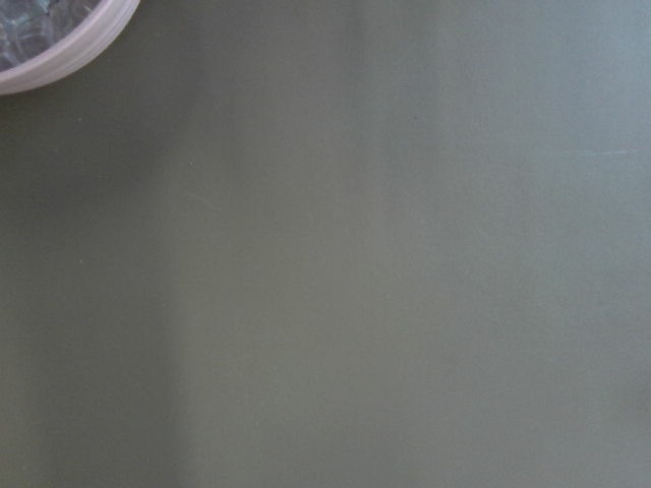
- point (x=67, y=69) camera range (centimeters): 23.8
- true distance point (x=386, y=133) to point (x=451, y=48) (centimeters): 6.9
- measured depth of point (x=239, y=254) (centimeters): 30.0
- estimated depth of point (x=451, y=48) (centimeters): 30.3
